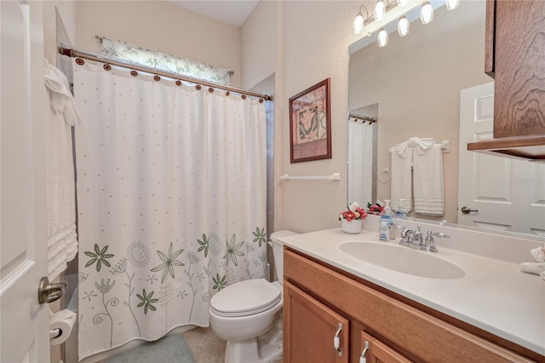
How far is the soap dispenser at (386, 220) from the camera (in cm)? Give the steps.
Opposite edges: (387, 200), (387, 241)
Actual size ≈ 20.5 cm
Size in the image = 241 - 200 = 41 px
Focal length ≈ 230 px
Distance = focal length * actual size / size in the image = 230 * 20.5 / 41 = 115.0 cm
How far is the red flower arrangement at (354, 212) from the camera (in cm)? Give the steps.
Opposite edges: (338, 217), (367, 214)
Actual size ≈ 16.0 cm
Size in the image = sqrt((367 - 338)^2 + (217 - 214)^2) = 29 px
Distance = focal length * actual size / size in the image = 230 * 16.0 / 29 = 126.9 cm
